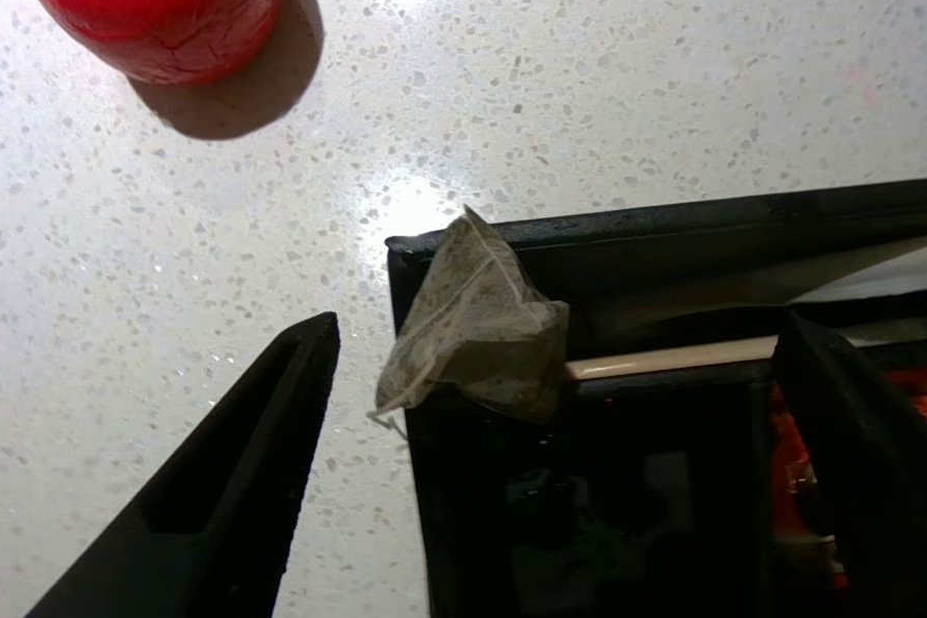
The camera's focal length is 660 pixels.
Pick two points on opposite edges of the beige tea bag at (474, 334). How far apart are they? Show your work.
True size ≈ 3.6 cm
Edge pixels: (411, 307), (566, 373)
Apparent size = sqrt((566 - 411)^2 + (373 - 307)^2) = 168 px
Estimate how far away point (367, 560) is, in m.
0.24
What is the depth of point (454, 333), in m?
0.13
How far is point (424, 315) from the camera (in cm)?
13.8
